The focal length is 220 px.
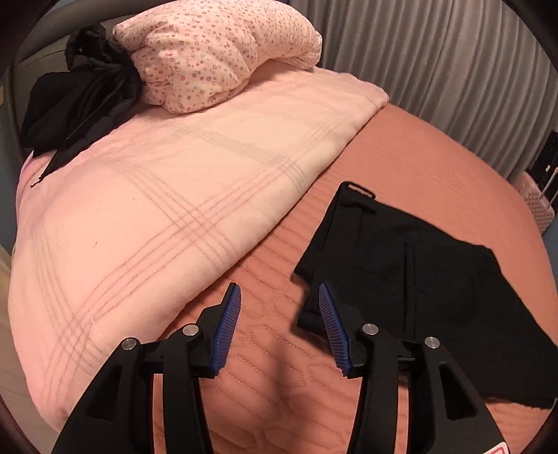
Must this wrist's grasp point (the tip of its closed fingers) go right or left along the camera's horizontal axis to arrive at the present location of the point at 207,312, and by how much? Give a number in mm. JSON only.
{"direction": "left", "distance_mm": 33}

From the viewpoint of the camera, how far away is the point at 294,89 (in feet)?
1.664

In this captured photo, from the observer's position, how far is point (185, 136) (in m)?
0.296

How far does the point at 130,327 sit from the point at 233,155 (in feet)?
0.776

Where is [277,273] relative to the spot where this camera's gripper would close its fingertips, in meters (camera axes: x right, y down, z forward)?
(-0.004, 0.005, 0.091)

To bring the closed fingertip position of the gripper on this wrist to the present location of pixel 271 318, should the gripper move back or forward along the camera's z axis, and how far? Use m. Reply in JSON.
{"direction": "forward", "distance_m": 0.060}

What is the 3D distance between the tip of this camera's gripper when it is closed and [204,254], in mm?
81

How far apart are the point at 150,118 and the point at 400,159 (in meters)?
0.589

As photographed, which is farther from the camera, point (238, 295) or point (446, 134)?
point (446, 134)

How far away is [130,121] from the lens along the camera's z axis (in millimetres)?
353

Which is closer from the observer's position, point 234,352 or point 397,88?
point 234,352

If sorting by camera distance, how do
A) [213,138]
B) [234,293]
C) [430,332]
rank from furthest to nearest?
[213,138]
[430,332]
[234,293]

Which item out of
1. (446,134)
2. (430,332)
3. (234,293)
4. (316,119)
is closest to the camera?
(234,293)

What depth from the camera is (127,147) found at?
0.272 metres

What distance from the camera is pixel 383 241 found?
0.248 m

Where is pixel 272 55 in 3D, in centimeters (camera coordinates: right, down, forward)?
(-2.5, -51.6, 46.3)

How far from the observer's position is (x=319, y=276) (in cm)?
20.2

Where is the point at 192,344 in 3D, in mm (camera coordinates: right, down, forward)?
(-33, 41, 68)

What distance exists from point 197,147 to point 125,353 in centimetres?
28.0

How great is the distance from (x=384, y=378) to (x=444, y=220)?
407 mm

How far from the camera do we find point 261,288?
20.8 centimetres

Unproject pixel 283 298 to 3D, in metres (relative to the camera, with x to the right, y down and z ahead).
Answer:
(0.002, 0.062, 0.205)

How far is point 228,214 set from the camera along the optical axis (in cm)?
20.7

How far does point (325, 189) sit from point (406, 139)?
0.481m

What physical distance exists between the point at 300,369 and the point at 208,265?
0.123 meters

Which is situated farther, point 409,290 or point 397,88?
point 397,88

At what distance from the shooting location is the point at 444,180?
44.3 centimetres
